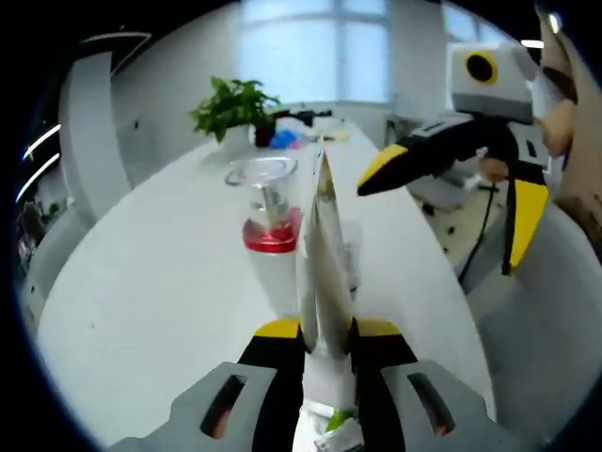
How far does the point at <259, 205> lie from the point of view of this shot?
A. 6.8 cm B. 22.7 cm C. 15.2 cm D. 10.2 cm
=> D
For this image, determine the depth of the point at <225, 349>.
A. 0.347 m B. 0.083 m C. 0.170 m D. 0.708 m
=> C
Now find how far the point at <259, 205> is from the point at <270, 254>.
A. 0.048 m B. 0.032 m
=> B
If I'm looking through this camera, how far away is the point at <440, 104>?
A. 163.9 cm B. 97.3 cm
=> A
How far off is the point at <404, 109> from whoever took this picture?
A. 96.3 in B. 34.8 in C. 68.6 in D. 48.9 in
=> C
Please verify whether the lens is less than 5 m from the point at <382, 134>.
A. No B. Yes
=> B
